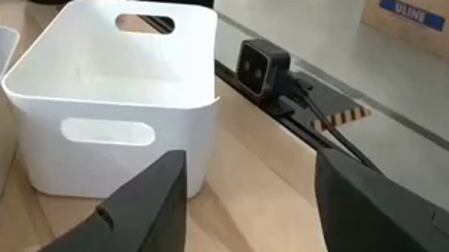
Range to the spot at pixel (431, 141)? approximately 193.3 cm
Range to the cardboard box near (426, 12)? approximately 269.9 cm
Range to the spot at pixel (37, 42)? approximately 34.2 cm
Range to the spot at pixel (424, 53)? approximately 271.3 cm
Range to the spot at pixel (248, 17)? approximately 296.2 cm
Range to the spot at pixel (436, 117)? approximately 209.3 cm
